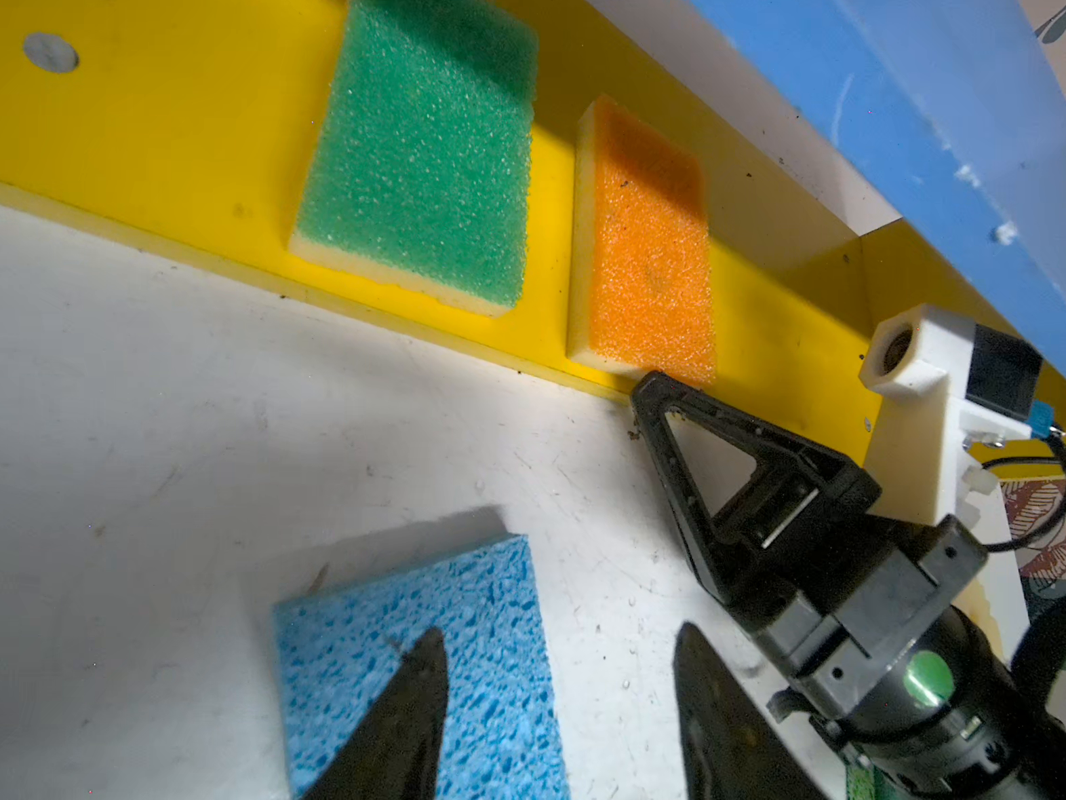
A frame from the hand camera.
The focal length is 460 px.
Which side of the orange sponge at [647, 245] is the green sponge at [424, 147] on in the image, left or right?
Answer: left
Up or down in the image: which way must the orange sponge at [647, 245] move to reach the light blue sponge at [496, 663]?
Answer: down
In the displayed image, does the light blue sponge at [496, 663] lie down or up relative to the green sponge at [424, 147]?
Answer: down
